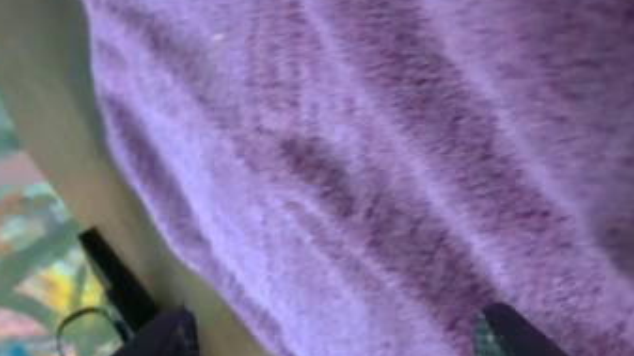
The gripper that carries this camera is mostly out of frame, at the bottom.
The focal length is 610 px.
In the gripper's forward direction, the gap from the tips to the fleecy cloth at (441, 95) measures 5.0cm.
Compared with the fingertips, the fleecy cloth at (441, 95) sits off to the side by 2.4cm right.
